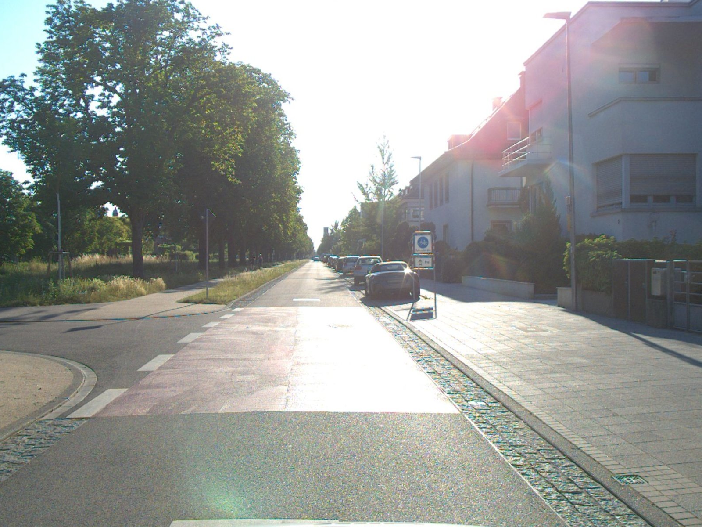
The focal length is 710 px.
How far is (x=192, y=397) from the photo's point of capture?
8.02 m

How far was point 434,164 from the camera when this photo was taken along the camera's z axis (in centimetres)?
5087

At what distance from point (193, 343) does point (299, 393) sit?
5.11 m

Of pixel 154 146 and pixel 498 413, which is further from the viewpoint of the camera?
pixel 154 146

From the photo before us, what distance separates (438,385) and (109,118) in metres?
32.7

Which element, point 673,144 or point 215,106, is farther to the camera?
point 215,106

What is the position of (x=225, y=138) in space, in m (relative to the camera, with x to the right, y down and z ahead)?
(-5.76, -5.48, 32.36)

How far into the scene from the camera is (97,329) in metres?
15.5

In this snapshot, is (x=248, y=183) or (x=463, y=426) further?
(x=248, y=183)

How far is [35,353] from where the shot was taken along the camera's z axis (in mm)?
11967

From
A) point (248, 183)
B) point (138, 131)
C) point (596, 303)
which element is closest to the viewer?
point (596, 303)

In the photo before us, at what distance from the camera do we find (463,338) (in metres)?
13.1

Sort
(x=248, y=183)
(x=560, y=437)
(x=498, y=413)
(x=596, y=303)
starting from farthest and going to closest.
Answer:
(x=248, y=183) > (x=596, y=303) > (x=498, y=413) > (x=560, y=437)

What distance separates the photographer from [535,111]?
31389mm

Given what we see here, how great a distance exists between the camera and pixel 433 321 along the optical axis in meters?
16.8

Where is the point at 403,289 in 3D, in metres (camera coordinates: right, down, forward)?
(1.90, 0.89, 25.88)

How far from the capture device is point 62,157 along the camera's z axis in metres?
23.2

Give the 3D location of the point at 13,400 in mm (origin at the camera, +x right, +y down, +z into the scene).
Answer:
(-3748, 1453, 7777)

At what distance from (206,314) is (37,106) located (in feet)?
55.7

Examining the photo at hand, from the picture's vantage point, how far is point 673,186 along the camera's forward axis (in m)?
22.5

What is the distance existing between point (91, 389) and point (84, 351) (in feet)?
11.5

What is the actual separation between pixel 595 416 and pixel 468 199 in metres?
41.6

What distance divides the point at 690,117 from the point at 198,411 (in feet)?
66.3
